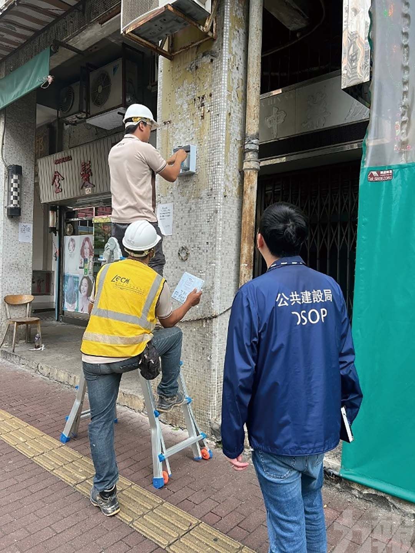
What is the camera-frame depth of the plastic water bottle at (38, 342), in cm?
717.6
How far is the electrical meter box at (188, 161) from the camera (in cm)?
393.8
